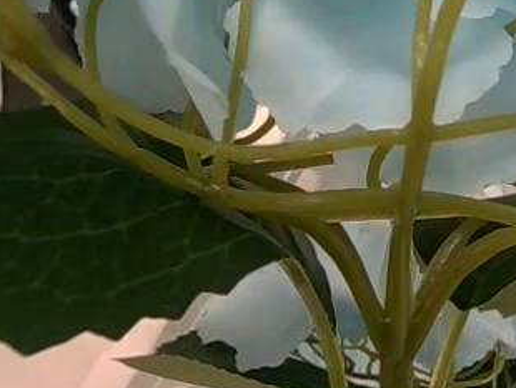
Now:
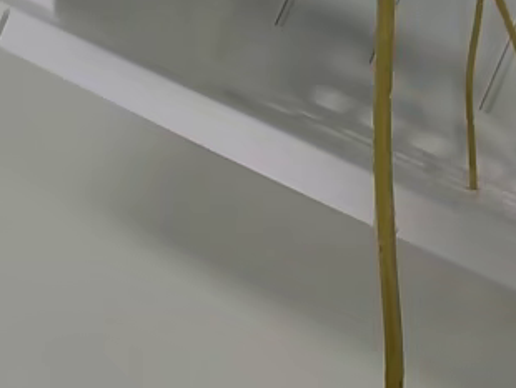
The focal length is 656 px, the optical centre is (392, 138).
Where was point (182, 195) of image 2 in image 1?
out of view
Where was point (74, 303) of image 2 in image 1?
out of view
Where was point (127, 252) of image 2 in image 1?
out of view
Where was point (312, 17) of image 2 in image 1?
out of view
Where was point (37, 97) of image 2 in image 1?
out of view
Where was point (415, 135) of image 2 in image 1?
out of view
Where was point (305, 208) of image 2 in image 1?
out of view
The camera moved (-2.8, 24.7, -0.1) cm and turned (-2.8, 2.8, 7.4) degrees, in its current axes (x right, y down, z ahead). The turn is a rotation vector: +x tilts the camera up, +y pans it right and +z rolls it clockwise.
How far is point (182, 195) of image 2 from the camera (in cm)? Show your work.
Match in image 1: out of view, so can't triangulate
Depth by eye ≈ 32.8 cm
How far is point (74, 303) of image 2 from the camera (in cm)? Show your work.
Match in image 1: out of view, so can't triangulate
Depth by eye ≈ 33.0 cm
